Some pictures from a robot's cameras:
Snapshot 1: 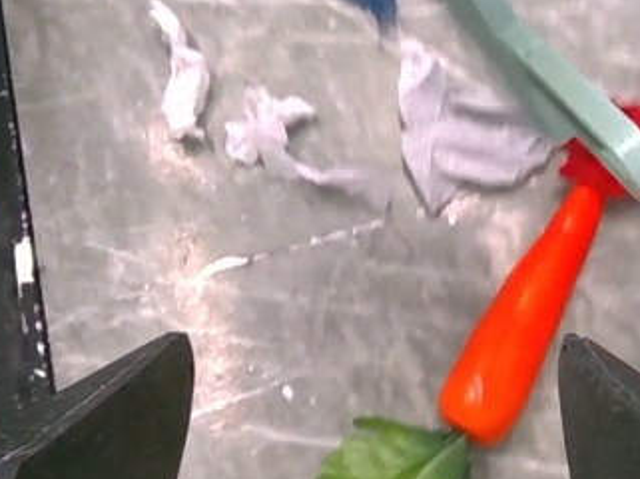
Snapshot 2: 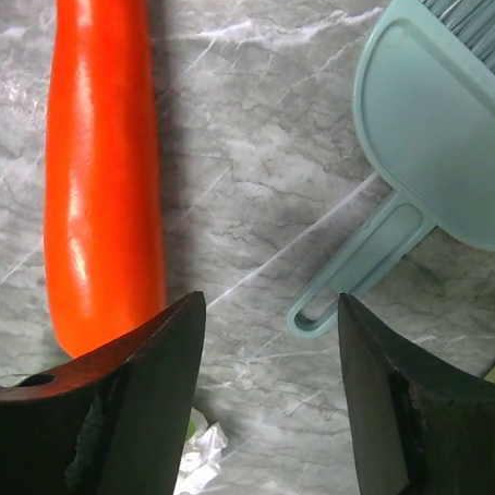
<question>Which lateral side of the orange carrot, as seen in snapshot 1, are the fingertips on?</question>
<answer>Left</answer>
